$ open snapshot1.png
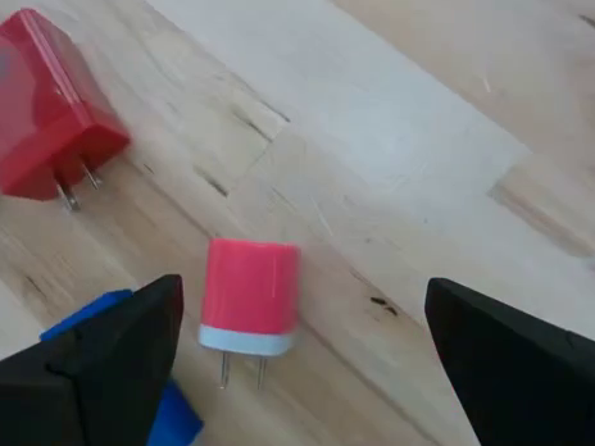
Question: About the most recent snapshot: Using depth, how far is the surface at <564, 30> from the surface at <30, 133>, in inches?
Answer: 7.5

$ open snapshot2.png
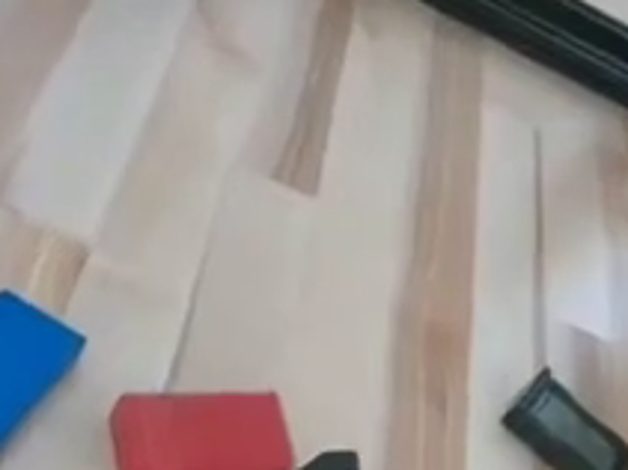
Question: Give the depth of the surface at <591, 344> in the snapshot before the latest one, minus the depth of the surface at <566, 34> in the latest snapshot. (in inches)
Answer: -23.5

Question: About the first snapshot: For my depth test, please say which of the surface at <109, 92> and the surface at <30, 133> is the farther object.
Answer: surface at <109, 92>

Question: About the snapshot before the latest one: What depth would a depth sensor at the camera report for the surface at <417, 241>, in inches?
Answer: 6.0

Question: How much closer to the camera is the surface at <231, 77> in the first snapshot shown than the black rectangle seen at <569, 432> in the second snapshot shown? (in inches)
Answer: 10.6

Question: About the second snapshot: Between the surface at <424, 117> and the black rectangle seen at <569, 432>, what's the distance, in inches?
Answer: 8.5

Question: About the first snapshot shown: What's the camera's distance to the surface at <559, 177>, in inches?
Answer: 5.8

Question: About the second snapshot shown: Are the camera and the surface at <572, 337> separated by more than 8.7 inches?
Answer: Yes

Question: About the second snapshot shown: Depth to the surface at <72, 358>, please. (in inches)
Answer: 14.1

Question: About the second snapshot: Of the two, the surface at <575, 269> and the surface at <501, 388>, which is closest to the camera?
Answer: surface at <501, 388>

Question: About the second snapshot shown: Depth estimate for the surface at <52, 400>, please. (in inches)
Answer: 14.2

